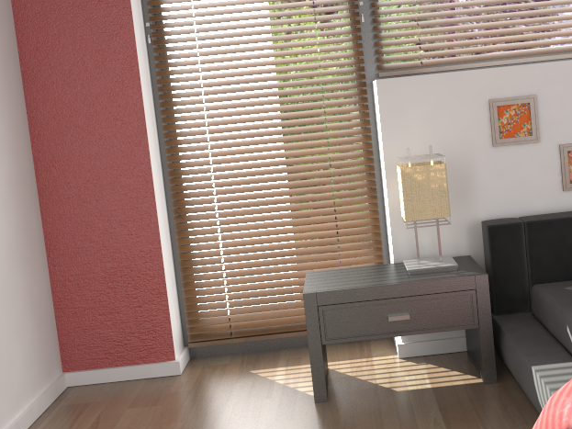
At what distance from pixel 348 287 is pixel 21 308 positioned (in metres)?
1.31

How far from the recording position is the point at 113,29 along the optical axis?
352cm

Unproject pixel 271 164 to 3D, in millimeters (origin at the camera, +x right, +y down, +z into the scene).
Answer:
(-65, -227, 3731)

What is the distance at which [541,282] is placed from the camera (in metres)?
3.27

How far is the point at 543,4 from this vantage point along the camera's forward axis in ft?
11.7

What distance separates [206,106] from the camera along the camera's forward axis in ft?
12.2

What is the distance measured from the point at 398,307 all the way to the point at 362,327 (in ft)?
0.51

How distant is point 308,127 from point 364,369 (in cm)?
111

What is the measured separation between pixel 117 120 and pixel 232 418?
1364 millimetres

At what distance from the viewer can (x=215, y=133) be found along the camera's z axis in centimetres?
372

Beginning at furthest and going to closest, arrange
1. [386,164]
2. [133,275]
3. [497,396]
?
[133,275] > [386,164] > [497,396]

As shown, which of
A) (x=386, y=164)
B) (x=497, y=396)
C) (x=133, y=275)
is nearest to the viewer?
(x=497, y=396)

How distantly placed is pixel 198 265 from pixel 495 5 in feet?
5.94

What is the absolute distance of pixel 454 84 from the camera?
3367 mm

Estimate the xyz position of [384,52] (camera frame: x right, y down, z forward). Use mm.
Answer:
(443, -730, 3631)

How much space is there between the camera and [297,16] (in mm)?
3700

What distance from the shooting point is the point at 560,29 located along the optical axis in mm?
3637

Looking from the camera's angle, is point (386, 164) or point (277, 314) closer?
point (386, 164)

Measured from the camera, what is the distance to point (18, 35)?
3.55m

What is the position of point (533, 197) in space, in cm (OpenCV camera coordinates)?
(106, -7, 341)

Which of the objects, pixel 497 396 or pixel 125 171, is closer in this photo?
pixel 497 396

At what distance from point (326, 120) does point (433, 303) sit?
3.63ft

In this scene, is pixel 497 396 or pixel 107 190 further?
pixel 107 190
